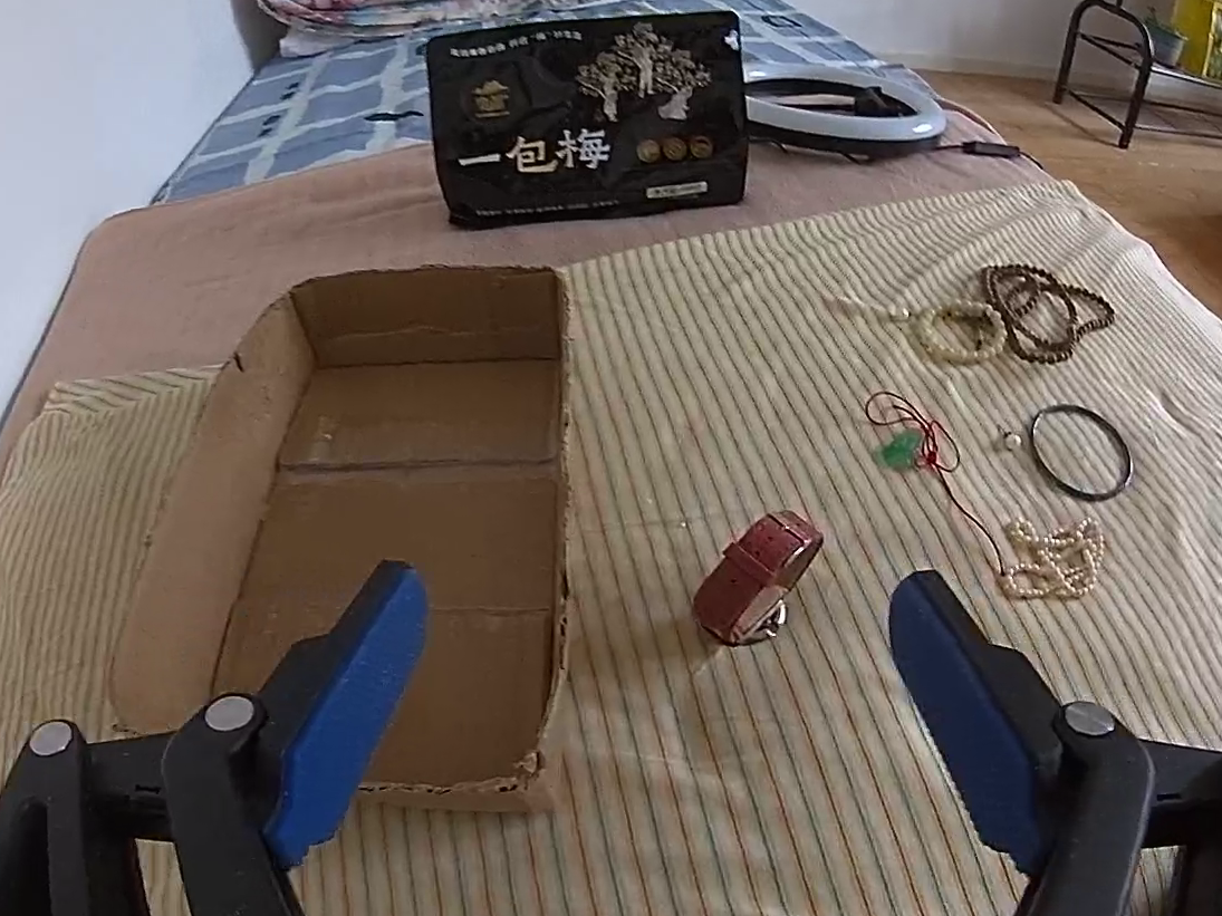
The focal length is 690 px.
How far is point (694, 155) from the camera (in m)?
0.49
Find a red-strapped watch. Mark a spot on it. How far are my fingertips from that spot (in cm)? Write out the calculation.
Where the fingertips would meet: pixel (649, 570), depth ≈ 13.1 cm
Red-strapped watch: pixel (757, 576), depth ≈ 23.7 cm
Forward = object depth − fingertip depth = 23.7 − 13.1 = 10.6 cm
Right of the fingertips ≈ 3.8 cm
Down from the fingertips ≈ 3.1 cm
Distance = √(forward² + right² + down²) = √(10.6² + 3.8² + 3.1²) = 11.7 cm
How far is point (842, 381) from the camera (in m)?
0.38
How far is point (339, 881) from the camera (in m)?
0.19
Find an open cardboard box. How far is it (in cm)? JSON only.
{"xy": [382, 534], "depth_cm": 30.0}
